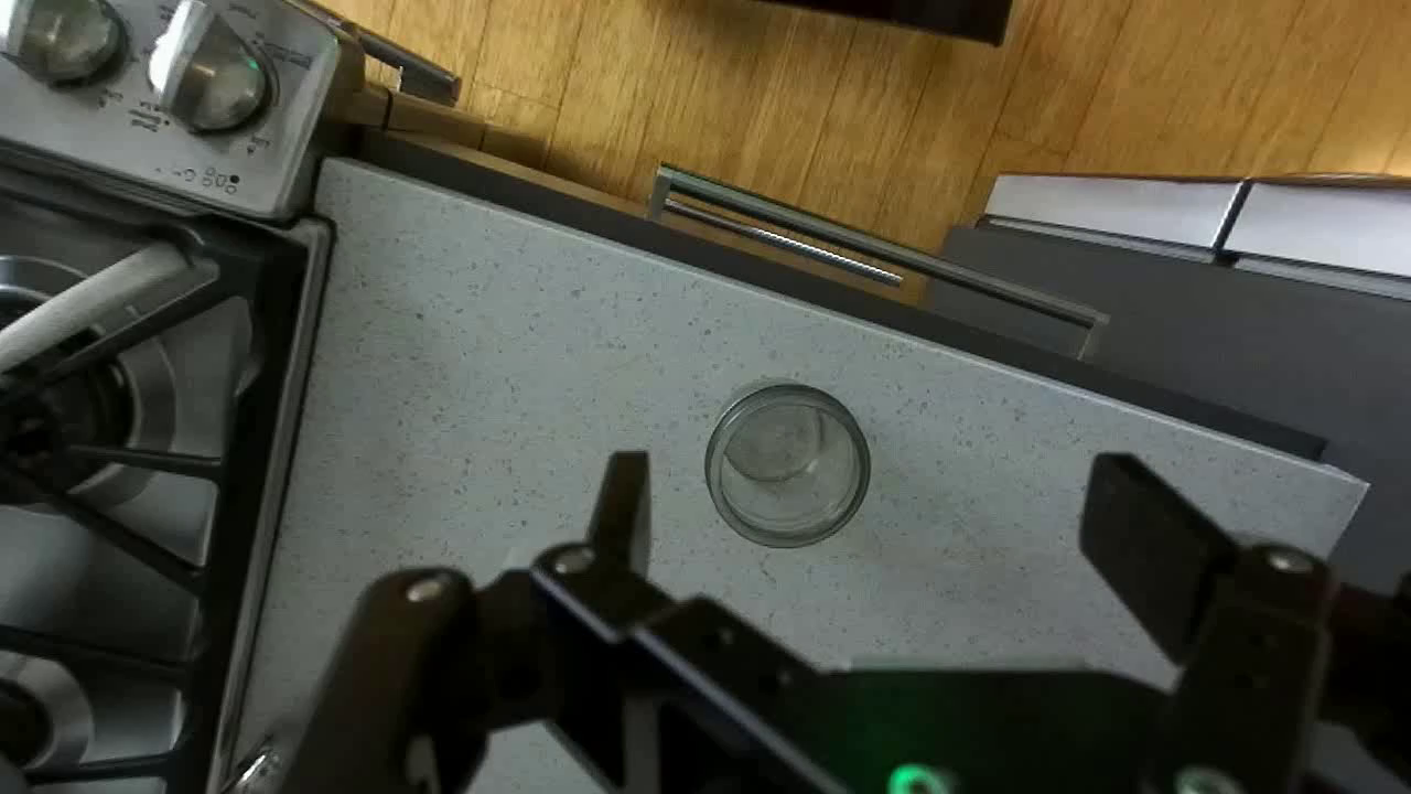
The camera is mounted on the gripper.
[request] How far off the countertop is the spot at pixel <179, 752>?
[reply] Its height is 2.7 centimetres.
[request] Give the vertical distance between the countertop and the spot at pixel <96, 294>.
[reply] Its height is 3.8 centimetres.
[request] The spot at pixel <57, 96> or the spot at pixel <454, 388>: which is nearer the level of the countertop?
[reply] It's the spot at pixel <454, 388>.
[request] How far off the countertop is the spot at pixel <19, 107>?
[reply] Its height is 2.9 centimetres.
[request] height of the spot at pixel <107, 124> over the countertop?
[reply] Its height is 2.8 centimetres.
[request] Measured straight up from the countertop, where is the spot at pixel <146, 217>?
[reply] It's 3.2 centimetres up.
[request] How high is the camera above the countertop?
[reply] It's 46.2 centimetres up.
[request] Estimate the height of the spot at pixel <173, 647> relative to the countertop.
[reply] Its height is 1.9 centimetres.
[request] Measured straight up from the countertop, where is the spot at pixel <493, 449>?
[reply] It's 0.0 centimetres up.
